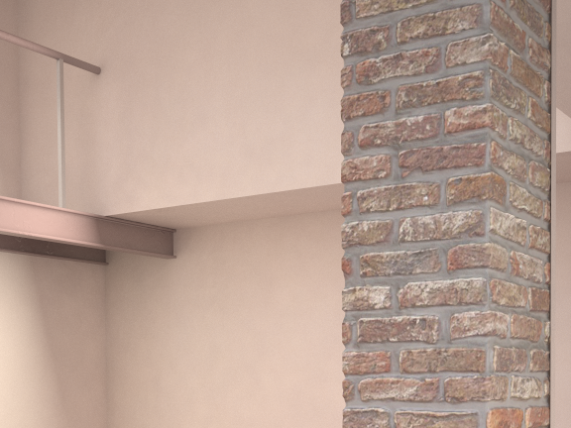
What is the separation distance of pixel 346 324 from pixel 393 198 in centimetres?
33

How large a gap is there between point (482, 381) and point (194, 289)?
465 cm

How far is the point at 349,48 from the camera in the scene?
7.70ft

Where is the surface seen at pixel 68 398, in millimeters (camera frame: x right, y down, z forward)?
(-1602, 1352, 6593)

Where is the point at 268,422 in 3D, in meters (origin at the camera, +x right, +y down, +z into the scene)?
(-0.12, 1.40, 5.99)

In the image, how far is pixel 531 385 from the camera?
7.27 feet

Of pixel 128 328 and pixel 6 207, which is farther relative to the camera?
pixel 128 328

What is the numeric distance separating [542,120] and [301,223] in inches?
146

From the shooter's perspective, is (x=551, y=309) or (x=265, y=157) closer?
(x=551, y=309)

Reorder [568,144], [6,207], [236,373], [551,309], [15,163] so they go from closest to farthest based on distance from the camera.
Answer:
[551,309] < [568,144] < [6,207] < [236,373] < [15,163]

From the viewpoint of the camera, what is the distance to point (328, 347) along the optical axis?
228 inches

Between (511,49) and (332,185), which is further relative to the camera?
(332,185)

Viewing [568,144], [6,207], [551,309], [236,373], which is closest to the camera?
[551,309]

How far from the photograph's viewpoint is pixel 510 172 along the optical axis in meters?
2.19

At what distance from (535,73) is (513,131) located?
23cm

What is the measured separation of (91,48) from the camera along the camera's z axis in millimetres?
6395

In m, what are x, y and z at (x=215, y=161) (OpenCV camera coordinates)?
(-0.42, -0.30, 5.64)

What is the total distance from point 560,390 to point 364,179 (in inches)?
122

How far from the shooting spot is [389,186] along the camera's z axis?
2.22 meters

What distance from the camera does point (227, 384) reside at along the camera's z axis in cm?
623

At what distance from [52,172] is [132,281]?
38.4 inches

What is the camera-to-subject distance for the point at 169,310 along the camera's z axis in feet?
21.8

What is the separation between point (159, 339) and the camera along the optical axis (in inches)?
262
